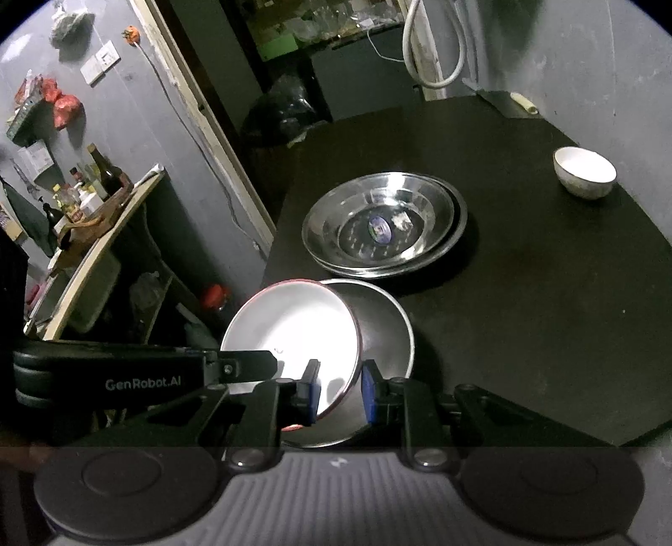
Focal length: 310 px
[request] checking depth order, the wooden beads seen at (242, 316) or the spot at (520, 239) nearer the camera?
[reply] Not in the image
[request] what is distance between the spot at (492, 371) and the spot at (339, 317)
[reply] 12.6 centimetres
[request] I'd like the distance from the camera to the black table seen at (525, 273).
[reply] 24.9 centimetres
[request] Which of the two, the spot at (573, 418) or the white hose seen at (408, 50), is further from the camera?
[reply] The white hose seen at (408, 50)
